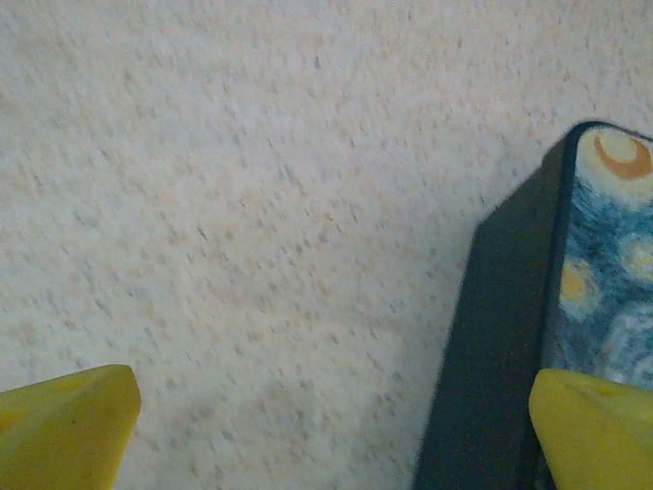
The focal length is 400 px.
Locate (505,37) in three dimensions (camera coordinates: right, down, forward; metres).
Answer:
(0.118, -0.136, 0.258)

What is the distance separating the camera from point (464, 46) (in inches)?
9.85

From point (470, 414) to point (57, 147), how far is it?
0.213 metres

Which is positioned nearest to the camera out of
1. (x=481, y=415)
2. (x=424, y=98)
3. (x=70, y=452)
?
(x=70, y=452)

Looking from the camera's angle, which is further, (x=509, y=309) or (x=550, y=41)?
(x=550, y=41)

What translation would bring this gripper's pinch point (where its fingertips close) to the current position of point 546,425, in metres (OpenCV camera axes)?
(0.047, 0.006, -0.006)

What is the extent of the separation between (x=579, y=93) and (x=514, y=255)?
0.581ft

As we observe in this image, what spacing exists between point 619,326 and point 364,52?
0.201 m

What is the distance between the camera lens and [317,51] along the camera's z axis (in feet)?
0.767

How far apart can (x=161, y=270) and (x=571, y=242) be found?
155 mm

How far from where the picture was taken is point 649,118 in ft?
0.800

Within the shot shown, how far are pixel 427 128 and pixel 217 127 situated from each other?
0.113 meters

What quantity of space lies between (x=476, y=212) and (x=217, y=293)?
0.437 ft

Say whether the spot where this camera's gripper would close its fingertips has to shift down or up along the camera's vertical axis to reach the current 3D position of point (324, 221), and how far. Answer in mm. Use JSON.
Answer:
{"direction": "up", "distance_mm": 45}

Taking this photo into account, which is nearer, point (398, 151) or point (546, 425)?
point (546, 425)

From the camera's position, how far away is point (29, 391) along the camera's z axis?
76mm

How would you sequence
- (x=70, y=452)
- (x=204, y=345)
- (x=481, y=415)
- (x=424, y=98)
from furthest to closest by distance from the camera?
1. (x=424, y=98)
2. (x=204, y=345)
3. (x=481, y=415)
4. (x=70, y=452)

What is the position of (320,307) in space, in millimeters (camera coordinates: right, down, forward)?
(-2, 28, 174)

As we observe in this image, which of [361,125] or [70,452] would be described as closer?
[70,452]

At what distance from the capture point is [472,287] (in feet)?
0.547

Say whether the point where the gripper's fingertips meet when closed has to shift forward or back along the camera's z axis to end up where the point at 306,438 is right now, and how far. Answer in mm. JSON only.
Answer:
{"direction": "forward", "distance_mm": 61}

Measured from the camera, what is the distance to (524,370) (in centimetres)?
10.0

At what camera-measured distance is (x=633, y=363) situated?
0.096 m

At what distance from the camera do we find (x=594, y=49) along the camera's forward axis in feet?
0.865

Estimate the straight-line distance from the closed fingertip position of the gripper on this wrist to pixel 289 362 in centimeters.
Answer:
7.4

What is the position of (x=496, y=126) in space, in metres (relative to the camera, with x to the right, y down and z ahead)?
(0.098, -0.068, 0.227)

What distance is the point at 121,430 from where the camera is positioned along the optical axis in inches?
3.47
